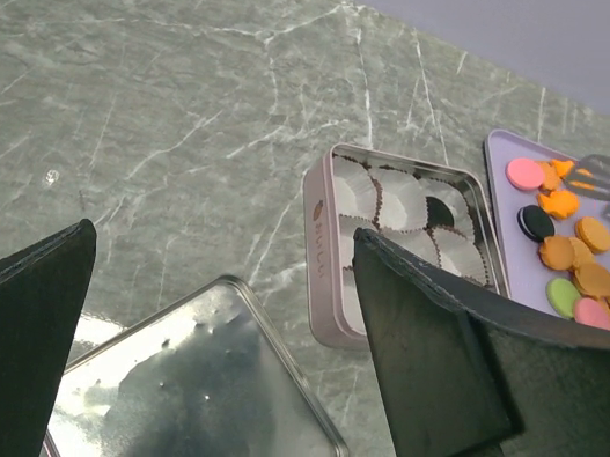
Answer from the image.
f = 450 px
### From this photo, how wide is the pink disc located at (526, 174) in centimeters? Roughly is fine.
~4 cm

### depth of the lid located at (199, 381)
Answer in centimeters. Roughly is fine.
~35 cm

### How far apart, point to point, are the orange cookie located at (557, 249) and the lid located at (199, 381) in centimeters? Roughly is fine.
~44 cm

